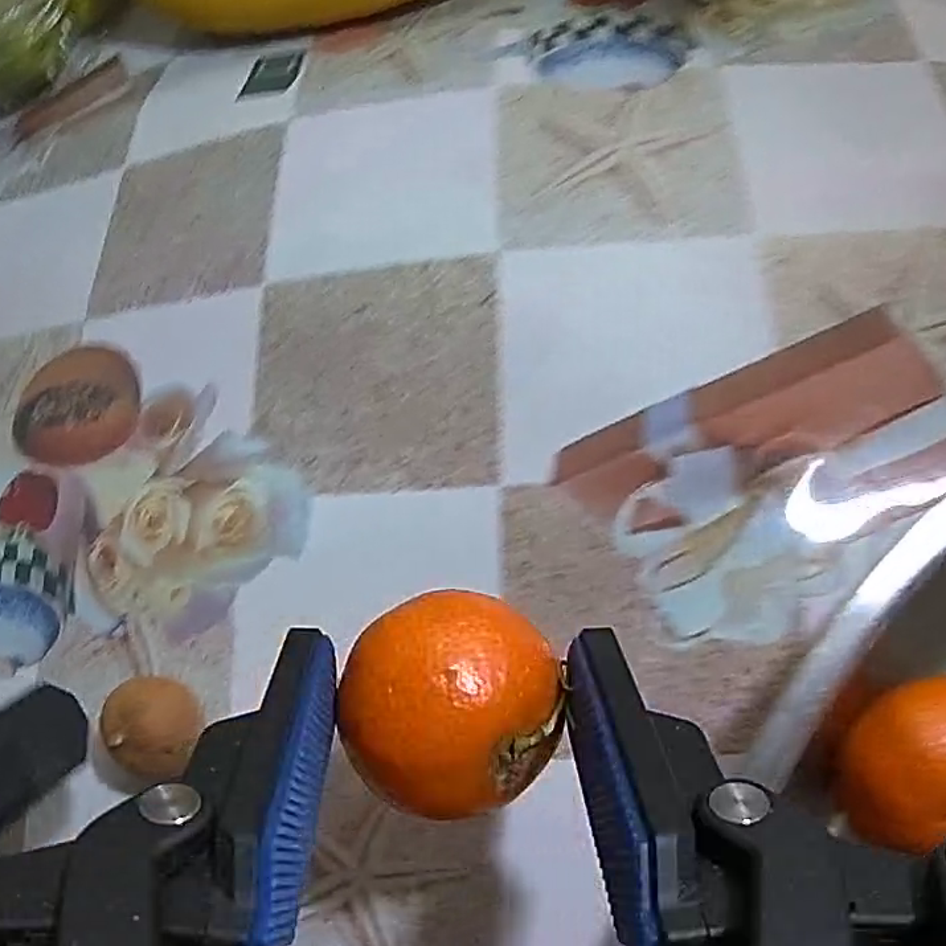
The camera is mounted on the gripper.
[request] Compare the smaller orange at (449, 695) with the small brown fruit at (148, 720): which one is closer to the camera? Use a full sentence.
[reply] Comparing the smaller orange at (449, 695) and the small brown fruit at (148, 720), the smaller distance from the camera belongs to the smaller orange.
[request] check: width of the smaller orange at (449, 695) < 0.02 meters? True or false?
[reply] False.
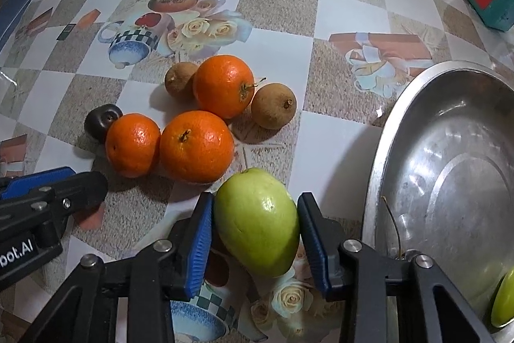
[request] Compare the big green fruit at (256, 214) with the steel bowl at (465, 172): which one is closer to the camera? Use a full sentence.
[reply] Comparing the big green fruit at (256, 214) and the steel bowl at (465, 172), the smaller distance from the camera belongs to the big green fruit.
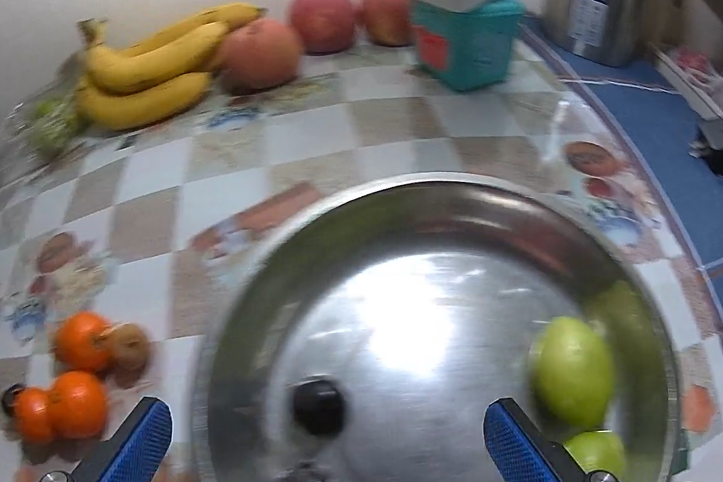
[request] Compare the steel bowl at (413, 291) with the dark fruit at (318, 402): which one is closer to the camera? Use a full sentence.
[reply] Comparing the steel bowl at (413, 291) and the dark fruit at (318, 402), the smaller distance from the camera belongs to the dark fruit.
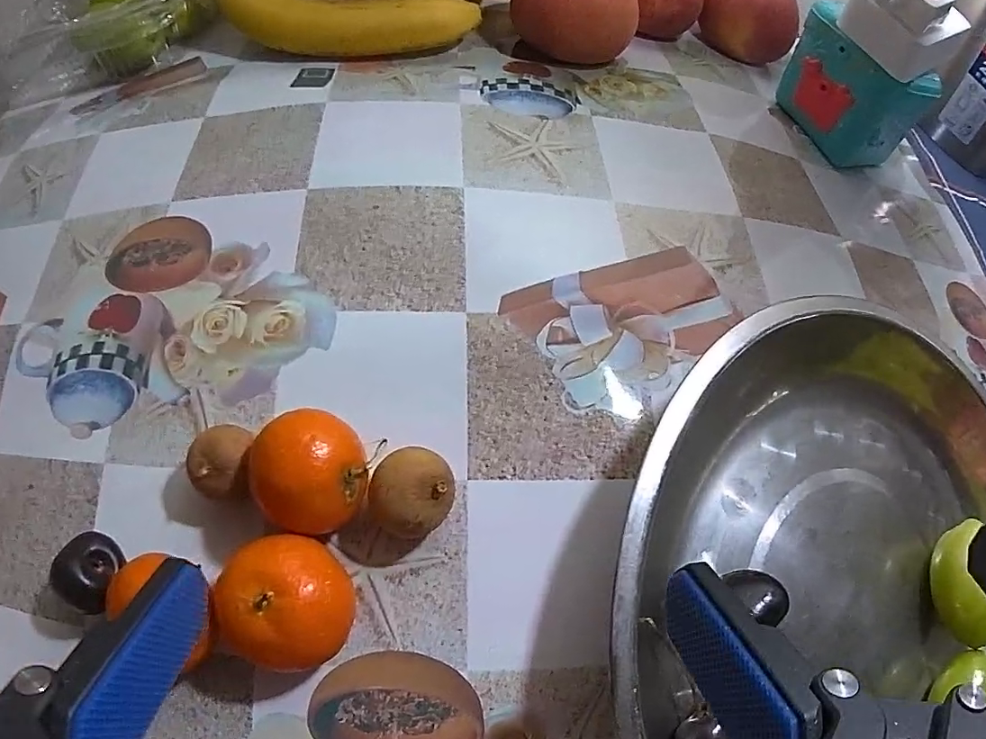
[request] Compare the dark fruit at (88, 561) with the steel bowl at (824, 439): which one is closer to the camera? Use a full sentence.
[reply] Comparing the dark fruit at (88, 561) and the steel bowl at (824, 439), the smaller distance from the camera belongs to the dark fruit.
